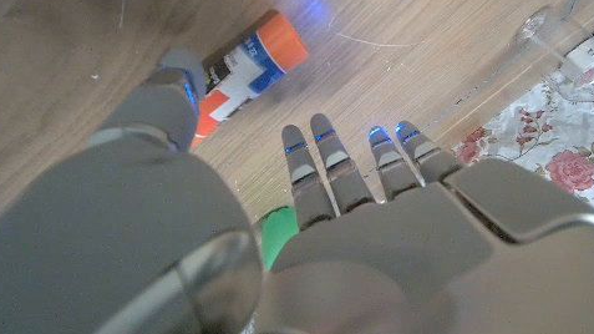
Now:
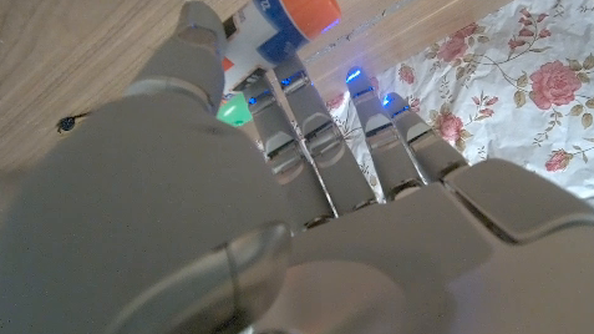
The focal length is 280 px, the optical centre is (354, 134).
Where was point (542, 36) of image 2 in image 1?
[545, 130]
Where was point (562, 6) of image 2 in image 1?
[554, 102]
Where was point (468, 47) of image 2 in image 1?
[481, 149]
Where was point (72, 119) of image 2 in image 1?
hidden
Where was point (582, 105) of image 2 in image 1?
out of view
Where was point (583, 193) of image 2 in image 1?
out of view
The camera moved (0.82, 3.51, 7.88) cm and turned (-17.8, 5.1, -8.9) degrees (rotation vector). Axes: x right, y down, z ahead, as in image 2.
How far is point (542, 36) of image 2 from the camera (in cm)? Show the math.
Match in image 1: (545, 130)
Lens distortion: small, but non-square pixels can throw off triangulation
Estimated depth ≈ 53.4 cm
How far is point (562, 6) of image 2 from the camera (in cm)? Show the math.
Match in image 1: (554, 102)
Lens distortion: small, but non-square pixels can throw off triangulation
Estimated depth ≈ 53.4 cm
